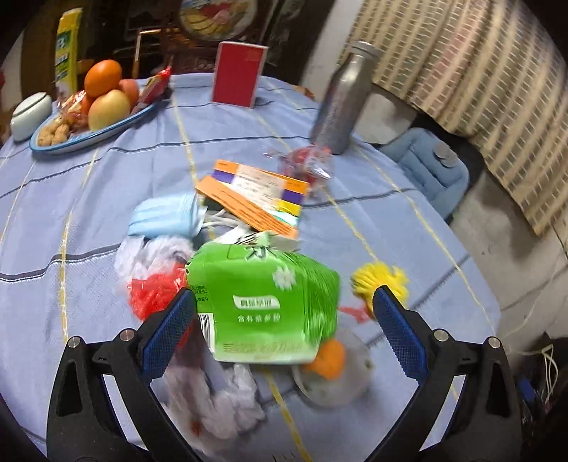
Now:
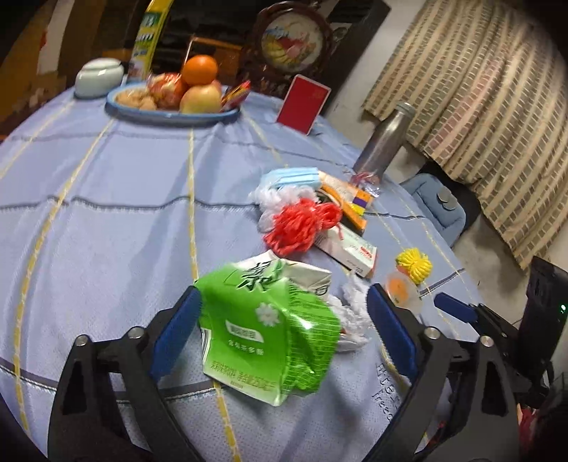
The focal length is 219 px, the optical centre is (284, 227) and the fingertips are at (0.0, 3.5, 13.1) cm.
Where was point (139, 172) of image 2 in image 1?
[37, 229]
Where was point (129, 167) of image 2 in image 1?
[31, 225]
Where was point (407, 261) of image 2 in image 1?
[365, 285]
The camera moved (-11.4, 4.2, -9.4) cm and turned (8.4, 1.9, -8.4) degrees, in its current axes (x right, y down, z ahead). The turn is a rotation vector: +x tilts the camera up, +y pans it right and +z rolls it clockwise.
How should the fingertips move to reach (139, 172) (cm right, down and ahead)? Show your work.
In image 1: (37, 229)
Lens distortion: too large to triangulate
Depth by eye ~ 20.8 cm
Right of the camera ~ -16.9 cm
Down from the camera ~ -6.5 cm
From the fingertips = (right, down, depth) - fingertips = (-16.9, -6.5, 20.8) - (0.0, 3.5, 13.1) = (-16.9, -10.0, 7.7) cm
Is that point where the fingertips would close? no
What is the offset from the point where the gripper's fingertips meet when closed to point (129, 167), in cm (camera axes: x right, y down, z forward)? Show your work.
In image 1: (31, 225)
Lens distortion: too large to triangulate
Depth by eye ~ 20.6 cm
Right of the camera ~ -18.6 cm
Down from the camera ~ -7.2 cm
From the fingertips = (right, down, depth) - fingertips = (-18.6, -7.2, 20.6) - (0.0, 3.5, 13.1) = (-18.6, -10.7, 7.5) cm
Is that point where the fingertips would close? no
